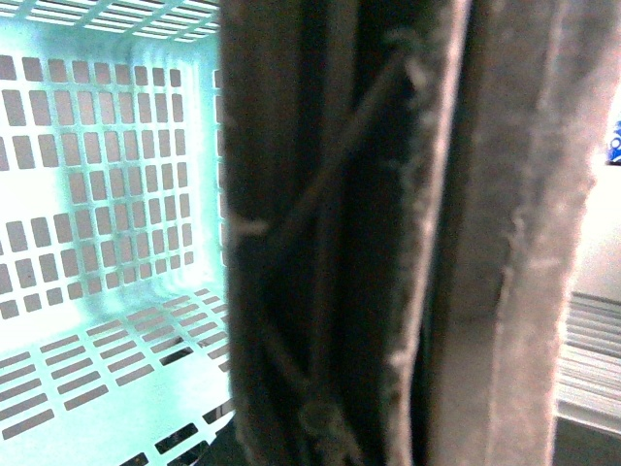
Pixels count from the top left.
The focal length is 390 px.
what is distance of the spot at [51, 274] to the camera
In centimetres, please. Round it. Close to 27 cm.
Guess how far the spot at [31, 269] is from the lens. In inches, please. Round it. Roughly 10 in from the viewpoint.
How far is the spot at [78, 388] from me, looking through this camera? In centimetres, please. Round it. The depth is 24 cm.
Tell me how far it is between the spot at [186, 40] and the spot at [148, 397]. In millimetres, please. They're about 251 mm apart.
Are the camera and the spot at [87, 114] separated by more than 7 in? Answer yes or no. yes
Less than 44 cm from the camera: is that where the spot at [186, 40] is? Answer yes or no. yes
